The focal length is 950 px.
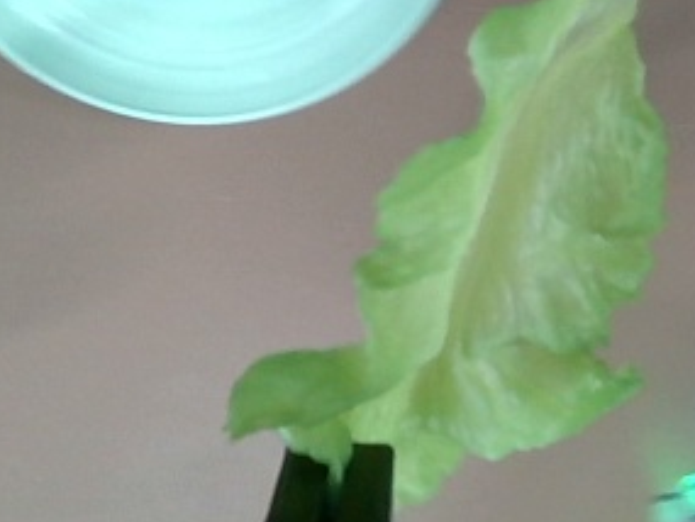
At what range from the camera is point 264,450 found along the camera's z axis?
54.5 cm

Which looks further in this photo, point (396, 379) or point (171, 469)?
point (171, 469)

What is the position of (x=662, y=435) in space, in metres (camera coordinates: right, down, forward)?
(0.196, 0.108, 0.591)

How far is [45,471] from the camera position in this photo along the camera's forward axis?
0.532m

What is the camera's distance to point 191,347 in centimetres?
49.2

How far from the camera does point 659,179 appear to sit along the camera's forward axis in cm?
14.7

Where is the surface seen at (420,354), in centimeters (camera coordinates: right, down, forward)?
(1.1, 1.4, 14.8)

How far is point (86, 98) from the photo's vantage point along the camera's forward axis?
36.5 centimetres

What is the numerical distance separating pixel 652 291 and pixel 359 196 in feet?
0.592

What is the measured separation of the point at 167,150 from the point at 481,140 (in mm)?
295

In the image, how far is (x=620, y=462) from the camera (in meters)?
0.600

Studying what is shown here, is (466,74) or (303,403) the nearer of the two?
(303,403)

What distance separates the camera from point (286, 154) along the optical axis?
1.400 ft

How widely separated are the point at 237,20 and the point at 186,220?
10.7 centimetres

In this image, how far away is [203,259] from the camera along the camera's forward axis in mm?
458

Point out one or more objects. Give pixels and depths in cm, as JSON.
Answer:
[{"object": "lettuce leaf", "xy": [510, 242], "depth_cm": 14.5}]

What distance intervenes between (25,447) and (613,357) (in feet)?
1.062

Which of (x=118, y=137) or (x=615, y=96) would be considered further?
(x=118, y=137)
